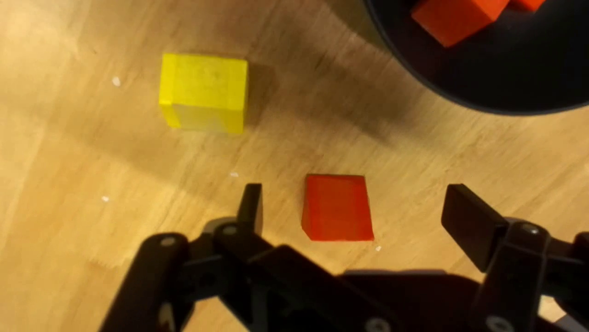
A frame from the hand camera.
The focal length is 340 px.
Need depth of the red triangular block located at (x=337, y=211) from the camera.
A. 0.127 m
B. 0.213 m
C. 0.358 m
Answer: B
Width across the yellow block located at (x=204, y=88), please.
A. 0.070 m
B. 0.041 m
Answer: B
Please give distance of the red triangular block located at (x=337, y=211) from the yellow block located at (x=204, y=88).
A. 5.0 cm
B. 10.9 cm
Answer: B
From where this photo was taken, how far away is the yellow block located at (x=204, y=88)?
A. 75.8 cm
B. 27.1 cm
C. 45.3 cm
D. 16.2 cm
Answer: D
